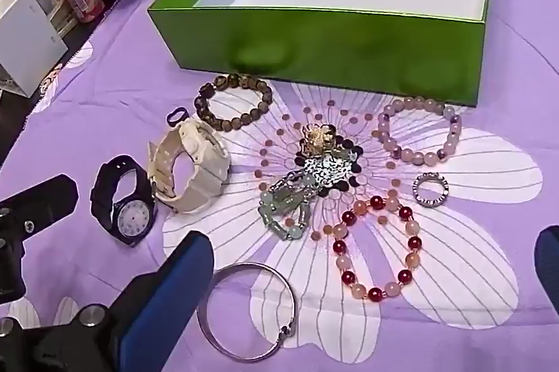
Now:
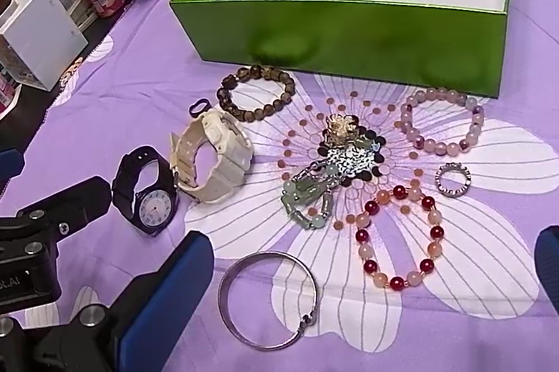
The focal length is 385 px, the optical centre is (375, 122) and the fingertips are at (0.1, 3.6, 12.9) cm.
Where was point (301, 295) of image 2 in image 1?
[280, 306]
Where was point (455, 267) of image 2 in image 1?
[433, 278]
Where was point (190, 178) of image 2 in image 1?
[168, 188]
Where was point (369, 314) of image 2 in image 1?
[348, 325]
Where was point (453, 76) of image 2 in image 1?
[432, 84]
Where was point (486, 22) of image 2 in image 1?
[464, 30]
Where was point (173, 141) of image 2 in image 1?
[151, 150]
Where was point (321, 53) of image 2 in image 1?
[299, 61]
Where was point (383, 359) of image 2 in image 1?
[366, 367]
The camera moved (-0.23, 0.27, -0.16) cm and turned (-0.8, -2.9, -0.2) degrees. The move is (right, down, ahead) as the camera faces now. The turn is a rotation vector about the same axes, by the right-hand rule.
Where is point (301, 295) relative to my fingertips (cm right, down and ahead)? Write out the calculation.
Same point in image 1: (280, 306)
Lens distortion: too large to triangulate
Estimated depth ≈ 20.1 cm
Right of the camera ≈ -4.2 cm
Down from the camera ≈ 9.9 cm
From the fingertips = (right, down, depth) − fingertips = (-4.2, 9.9, 20.1) − (0.1, 3.6, 12.9) = (-4.3, 6.3, 7.2) cm
Between the fingers? no
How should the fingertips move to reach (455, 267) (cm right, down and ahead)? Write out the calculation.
Same point in image 1: (433, 278)
Lens distortion: too large to triangulate
Estimated depth ≈ 19.9 cm
Right of the camera ≈ 4.4 cm
Down from the camera ≈ 8.0 cm
From the fingertips = (right, down, depth) − fingertips = (4.4, 8.0, 19.9) − (0.1, 3.6, 12.9) = (4.3, 4.4, 7.0) cm
Between the fingers? no
